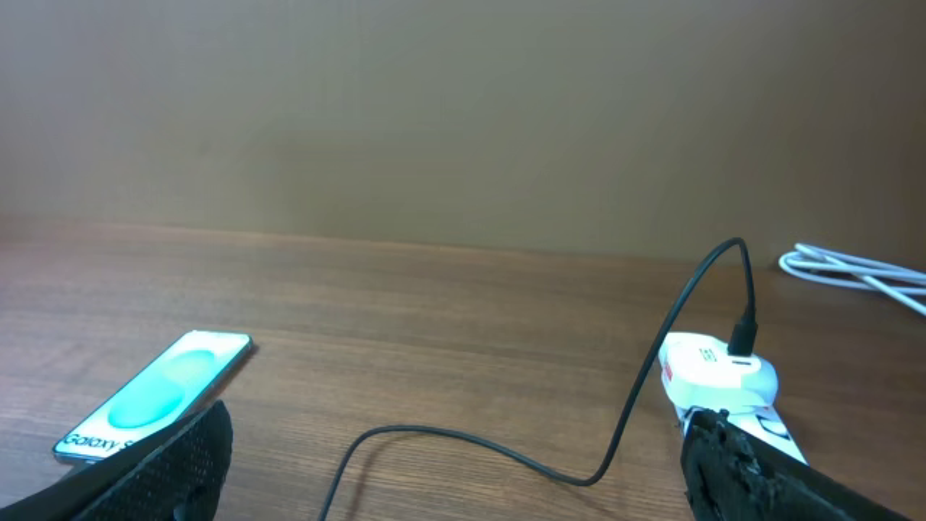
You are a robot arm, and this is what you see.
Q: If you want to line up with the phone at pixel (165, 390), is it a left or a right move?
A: Left
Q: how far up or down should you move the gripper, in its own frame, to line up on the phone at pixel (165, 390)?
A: 17.4 centimeters down
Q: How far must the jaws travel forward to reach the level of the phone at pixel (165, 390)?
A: Approx. 21.6 centimeters
